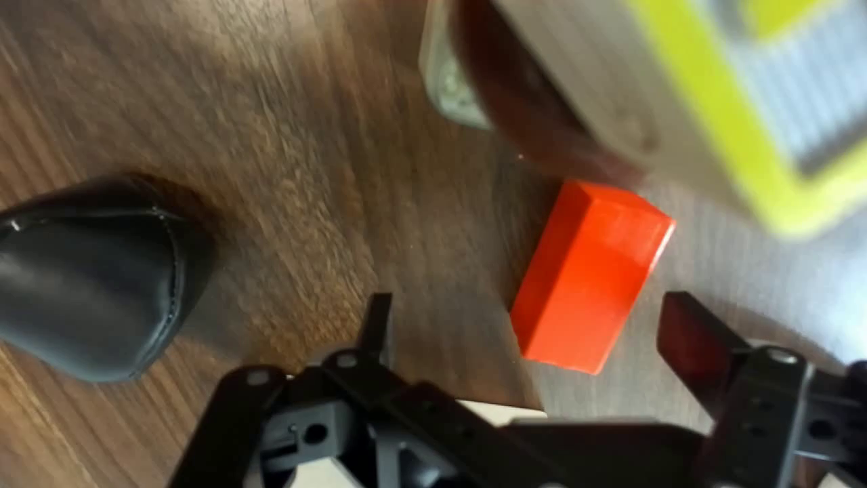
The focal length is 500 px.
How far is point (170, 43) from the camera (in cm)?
15.1
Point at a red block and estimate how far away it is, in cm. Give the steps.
Pixel: (589, 278)
Edge pixels: (532, 256), (636, 300)
Span in pixels = sqrt((636 - 532)**2 + (300 - 256)**2) = 113 px
Real span ~ 3.9 cm
Distance = focal length * real span / span in pixels = 500 * 3.9 / 113 = 17.3 cm
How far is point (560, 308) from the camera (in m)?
0.16
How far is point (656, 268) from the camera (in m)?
0.19
